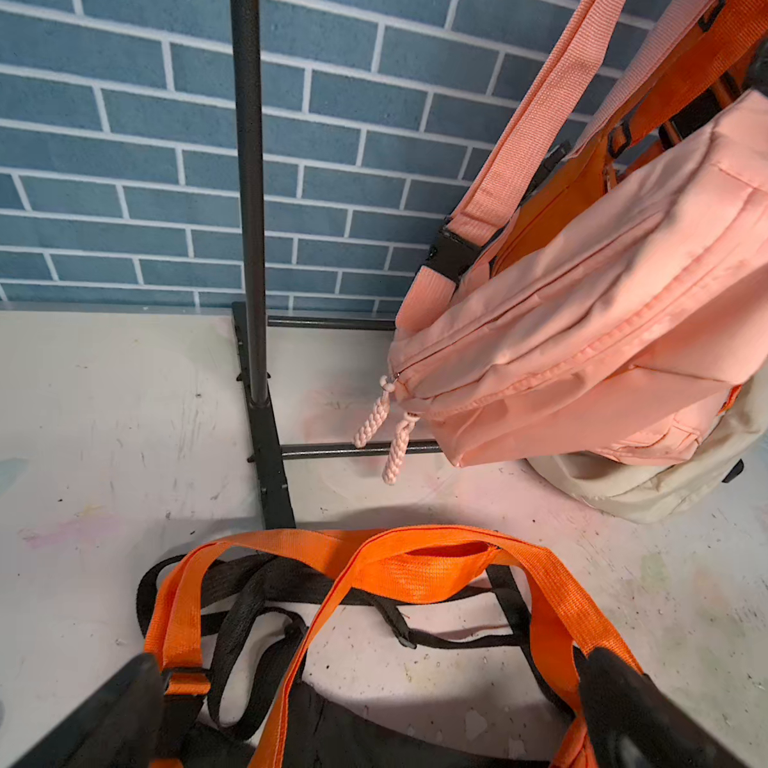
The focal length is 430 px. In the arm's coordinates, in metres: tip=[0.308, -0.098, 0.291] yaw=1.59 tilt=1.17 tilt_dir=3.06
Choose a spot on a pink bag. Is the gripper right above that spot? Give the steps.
Pink bag: pixel (603, 319)
Going straight down, the gripper lands at: (285, 745)
Error right in the picture ≈ 0.115 m
Error up in the picture ≈ 0.141 m
Picture right, in the arm's axes = (cos(yaw), sin(yaw)) = (cos(1.59), sin(1.59)) = (-0.019, 1.000)
Picture up, in the arm's axes = (-sin(yaw), cos(yaw)) = (-1.000, -0.019)
Move = error right * picture right + error up * picture up = 0.115 * (-0.019, 1.000) + 0.141 * (-1.000, -0.019) = (-0.143, 0.112) m
New position = tip + move = (0.308, -0.098) + (-0.143, 0.112) = (0.165, 0.014) m
Length of the move = sqrt((-0.143)^2 + 0.112^2) = 0.182 m
Lined up (within 0.02 m)? 0.182 >= 0.02, so no
